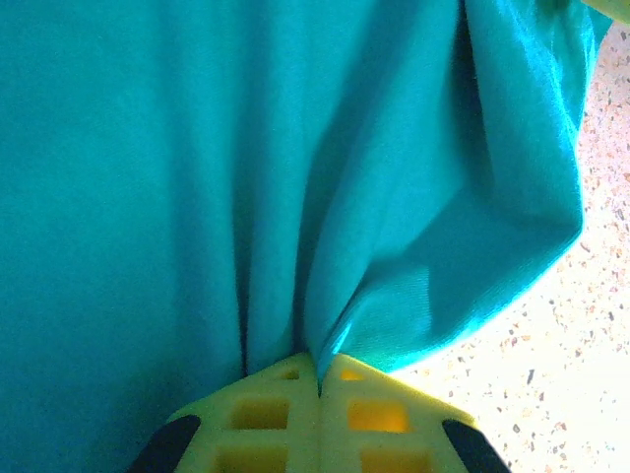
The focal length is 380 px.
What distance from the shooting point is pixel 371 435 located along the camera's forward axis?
0.060m

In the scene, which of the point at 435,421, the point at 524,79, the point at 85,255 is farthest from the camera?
the point at 524,79

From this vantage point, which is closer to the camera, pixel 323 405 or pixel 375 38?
pixel 323 405

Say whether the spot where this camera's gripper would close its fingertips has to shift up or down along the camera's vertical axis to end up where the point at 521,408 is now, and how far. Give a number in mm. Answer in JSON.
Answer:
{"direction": "down", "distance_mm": 23}

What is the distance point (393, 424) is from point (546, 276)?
0.312 ft

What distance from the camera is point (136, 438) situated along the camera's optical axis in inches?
3.31

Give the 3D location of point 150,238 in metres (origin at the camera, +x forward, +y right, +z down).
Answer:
(0.088, -0.038, 0.001)

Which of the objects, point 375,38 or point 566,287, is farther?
point 566,287

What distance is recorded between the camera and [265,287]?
0.091 meters

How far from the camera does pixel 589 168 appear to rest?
0.146 metres

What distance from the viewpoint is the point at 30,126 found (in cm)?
8.1

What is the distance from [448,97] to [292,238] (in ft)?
0.220

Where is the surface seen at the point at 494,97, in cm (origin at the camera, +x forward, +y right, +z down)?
(11.1, 5.2, -4.0)

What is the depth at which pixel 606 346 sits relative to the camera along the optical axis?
0.475 feet

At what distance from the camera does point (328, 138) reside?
0.105m

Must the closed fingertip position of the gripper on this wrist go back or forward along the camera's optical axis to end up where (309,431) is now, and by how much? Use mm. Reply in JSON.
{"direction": "back", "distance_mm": 33}

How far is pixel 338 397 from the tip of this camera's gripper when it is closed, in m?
0.024

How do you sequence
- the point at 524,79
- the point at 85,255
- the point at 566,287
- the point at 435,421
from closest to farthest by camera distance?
the point at 435,421 < the point at 85,255 < the point at 524,79 < the point at 566,287

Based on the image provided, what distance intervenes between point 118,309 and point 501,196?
108mm

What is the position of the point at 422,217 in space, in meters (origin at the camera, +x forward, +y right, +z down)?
(0.111, 0.031, -0.005)

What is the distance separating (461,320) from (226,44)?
0.304 feet

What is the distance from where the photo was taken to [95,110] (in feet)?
0.281

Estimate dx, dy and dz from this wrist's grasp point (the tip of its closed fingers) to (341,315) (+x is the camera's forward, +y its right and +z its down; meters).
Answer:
(-0.001, 0.005, -0.015)

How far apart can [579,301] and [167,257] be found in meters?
0.143

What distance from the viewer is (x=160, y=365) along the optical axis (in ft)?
0.284

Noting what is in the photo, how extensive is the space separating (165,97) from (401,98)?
6.1cm
